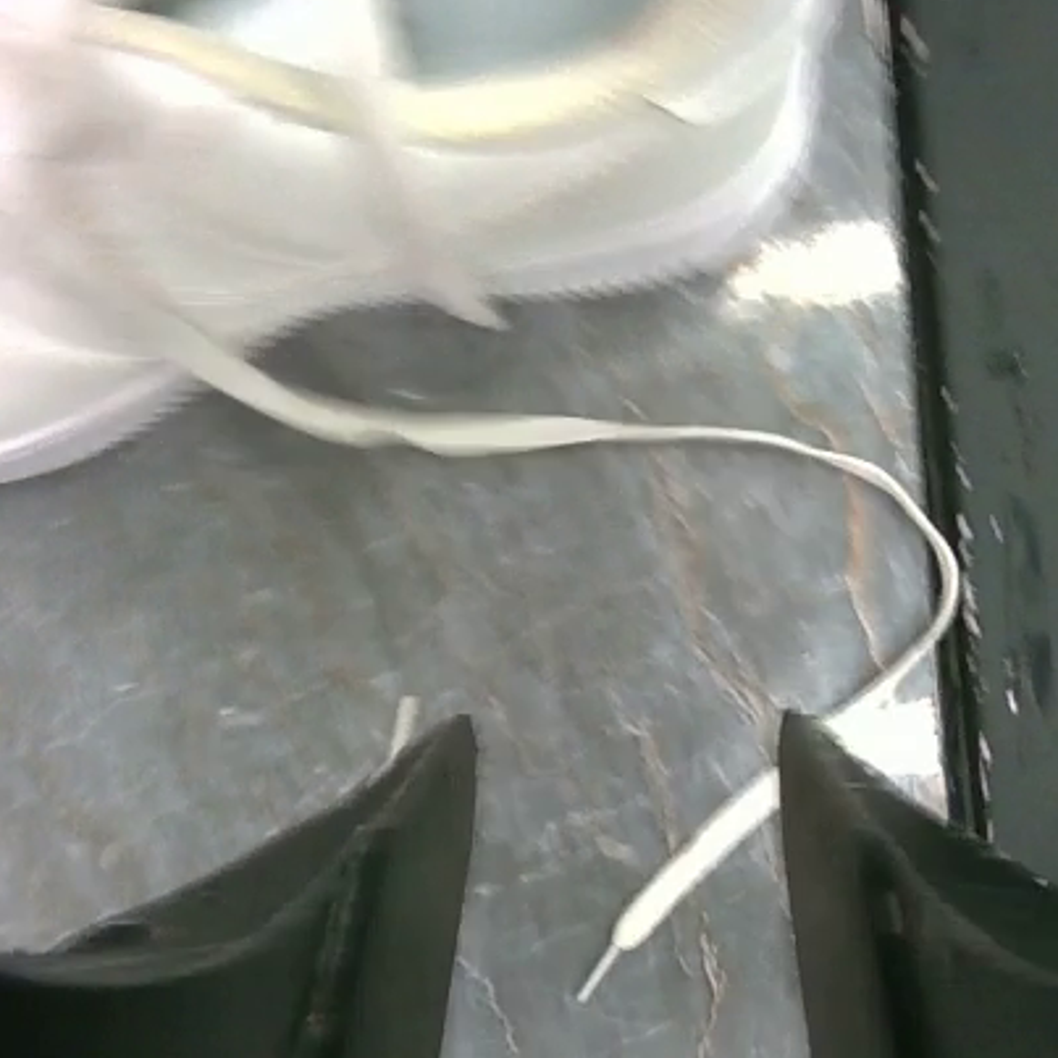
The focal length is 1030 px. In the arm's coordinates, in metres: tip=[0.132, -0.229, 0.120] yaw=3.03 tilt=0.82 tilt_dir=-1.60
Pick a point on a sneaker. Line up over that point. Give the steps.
Sneaker: pixel (64, 200)
Spot straight below the gripper: (671, 659)
Gap right in the image ≈ -0.091 m
Gap up in the image ≈ 0.083 m
Image right, in the arm's axes = (cos(yaw), sin(yaw)) = (cos(3.03), sin(3.03)) = (-0.994, 0.111)
Image up, in the arm's axes = (-sin(yaw), cos(yaw)) = (-0.111, -0.994)
Move = gap right × image right + gap up × image up = -0.091 × (-0.994, 0.111) + 0.083 × (-0.111, -0.994) = (0.081, -0.093) m
Goal = tip + move = (0.132, -0.229) + (0.081, -0.093) = (0.213, -0.322) m
Length of the move = √(0.081² + (-0.093)²) = 0.123 m
Lined up before the move (within 0.02 m)? 0.123 ≥ 0.02, so no
